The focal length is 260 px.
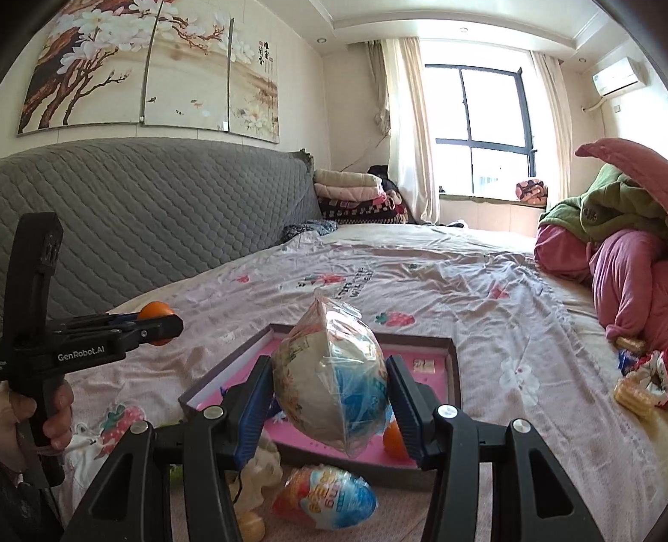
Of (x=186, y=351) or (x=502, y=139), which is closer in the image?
(x=186, y=351)

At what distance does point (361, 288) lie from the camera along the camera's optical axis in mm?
630

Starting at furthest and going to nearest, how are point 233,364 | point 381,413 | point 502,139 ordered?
point 502,139 > point 233,364 > point 381,413

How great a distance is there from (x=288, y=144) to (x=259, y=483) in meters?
2.246

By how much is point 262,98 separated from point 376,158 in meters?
1.427

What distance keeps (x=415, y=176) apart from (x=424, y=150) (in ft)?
1.010

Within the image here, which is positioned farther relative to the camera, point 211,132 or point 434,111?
point 434,111

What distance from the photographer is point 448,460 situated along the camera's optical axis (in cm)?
5.1

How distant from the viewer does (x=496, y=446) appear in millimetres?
56

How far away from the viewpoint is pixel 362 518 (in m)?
0.118

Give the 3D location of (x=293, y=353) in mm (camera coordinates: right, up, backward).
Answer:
(-17, -33, -103)

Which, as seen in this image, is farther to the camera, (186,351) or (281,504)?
(186,351)

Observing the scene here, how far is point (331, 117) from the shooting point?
267.5cm

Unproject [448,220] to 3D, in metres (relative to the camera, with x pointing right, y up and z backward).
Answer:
(1.231, 0.560, -2.633)

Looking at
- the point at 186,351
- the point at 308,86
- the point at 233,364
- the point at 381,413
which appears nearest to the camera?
the point at 381,413

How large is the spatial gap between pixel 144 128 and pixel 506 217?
310.6 centimetres

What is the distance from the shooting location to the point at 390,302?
55.2cm

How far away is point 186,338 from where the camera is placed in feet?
1.406

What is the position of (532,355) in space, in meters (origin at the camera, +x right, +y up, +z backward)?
(0.311, -0.124, -0.309)

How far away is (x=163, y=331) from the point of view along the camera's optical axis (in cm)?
16.9

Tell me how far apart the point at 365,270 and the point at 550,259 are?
63.2 centimetres

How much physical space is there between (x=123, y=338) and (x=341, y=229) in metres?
1.591

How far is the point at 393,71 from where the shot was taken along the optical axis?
216.7 centimetres
